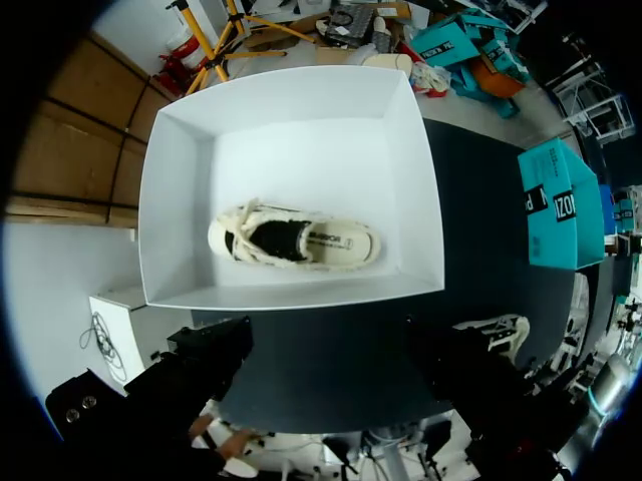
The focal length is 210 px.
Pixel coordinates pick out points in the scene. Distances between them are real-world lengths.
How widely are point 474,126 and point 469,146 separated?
4.270ft

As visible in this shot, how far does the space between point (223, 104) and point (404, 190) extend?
31.6 centimetres

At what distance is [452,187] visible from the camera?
34.6 cm

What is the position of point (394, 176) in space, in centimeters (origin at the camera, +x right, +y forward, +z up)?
(11.5, 33.3, 11.7)

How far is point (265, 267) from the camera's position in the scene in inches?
13.38

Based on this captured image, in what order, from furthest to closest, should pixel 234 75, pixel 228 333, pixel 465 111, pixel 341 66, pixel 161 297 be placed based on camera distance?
pixel 465 111 → pixel 234 75 → pixel 161 297 → pixel 341 66 → pixel 228 333

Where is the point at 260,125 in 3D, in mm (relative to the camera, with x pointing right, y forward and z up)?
(-124, 337, 225)

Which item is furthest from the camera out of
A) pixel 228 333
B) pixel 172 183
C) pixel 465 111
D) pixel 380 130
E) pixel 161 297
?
pixel 465 111

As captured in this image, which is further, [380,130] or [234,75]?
[234,75]

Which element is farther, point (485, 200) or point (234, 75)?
point (234, 75)

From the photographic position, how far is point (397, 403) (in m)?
0.35

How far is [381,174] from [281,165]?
173 millimetres

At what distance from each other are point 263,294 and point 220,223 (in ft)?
0.39

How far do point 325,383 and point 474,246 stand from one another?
15.59 inches

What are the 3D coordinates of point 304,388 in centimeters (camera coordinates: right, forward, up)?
(-4.4, 34.4, -27.7)

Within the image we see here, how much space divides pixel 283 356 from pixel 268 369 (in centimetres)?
4.6

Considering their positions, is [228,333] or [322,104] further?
[322,104]

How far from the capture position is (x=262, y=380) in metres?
0.34

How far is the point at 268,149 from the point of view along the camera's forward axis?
0.34 meters

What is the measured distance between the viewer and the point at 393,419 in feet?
1.14

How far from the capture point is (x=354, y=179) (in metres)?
0.34

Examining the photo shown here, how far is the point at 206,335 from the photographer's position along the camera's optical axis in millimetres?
71

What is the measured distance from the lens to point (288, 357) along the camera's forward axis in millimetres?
343
